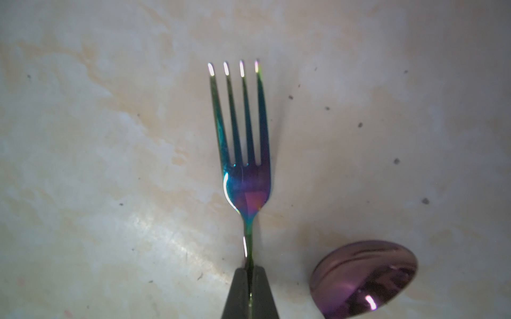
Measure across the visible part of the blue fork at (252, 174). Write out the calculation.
Physical span ≈ 2.3 cm
Edges: (223, 178), (270, 173)
Apparent span = sqrt((270 - 223)^2 + (178 - 173)^2) = 47 px
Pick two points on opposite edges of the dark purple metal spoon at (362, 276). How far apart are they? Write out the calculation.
Physical span ≈ 5.4 cm
Edges: (310, 291), (416, 261)
Apparent span = sqrt((416 - 310)^2 + (291 - 261)^2) = 110 px
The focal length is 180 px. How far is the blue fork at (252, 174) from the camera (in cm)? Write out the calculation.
Distance from the camera = focal length * physical span / apparent span = 180 * 2.3 / 47 = 8.8 cm
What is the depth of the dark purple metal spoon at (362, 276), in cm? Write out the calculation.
Distance from the camera = focal length * physical span / apparent span = 180 * 5.4 / 110 = 8.8 cm
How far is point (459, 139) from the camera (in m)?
0.080
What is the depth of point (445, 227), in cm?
8.6
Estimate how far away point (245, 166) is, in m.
0.086
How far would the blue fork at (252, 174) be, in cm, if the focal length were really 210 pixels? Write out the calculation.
Distance from the camera = focal length * physical span / apparent span = 210 * 2.3 / 47 = 10.3 cm
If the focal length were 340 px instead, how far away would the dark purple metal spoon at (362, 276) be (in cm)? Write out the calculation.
Distance from the camera = focal length * physical span / apparent span = 340 * 5.4 / 110 = 16.7 cm
